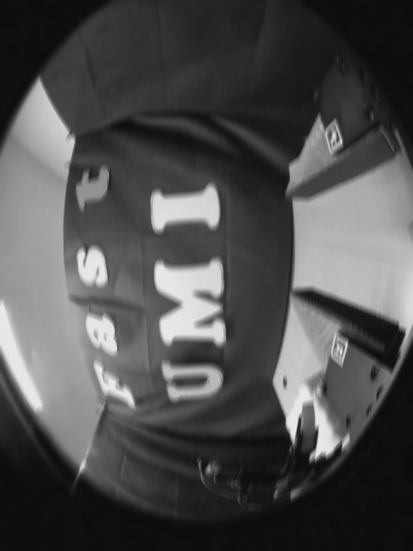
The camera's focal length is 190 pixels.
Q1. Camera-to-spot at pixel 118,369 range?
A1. In this image, the depth of the spot at pixel 118,369 is roughly 80.5 centimeters.

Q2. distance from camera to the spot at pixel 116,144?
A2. The spot at pixel 116,144 sits 60.6 centimeters from the camera.

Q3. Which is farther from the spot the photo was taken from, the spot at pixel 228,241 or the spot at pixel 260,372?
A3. Seen from the camera, of the spot at pixel 228,241 and the spot at pixel 260,372 the further one is the spot at pixel 260,372.

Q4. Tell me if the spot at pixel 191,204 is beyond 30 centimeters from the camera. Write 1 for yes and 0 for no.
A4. 1

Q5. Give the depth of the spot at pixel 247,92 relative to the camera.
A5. The spot at pixel 247,92 is at a depth of 43.1 centimeters.

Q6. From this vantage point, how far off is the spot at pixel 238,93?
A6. The z-distance from the camera to the spot at pixel 238,93 is 44.9 centimeters.

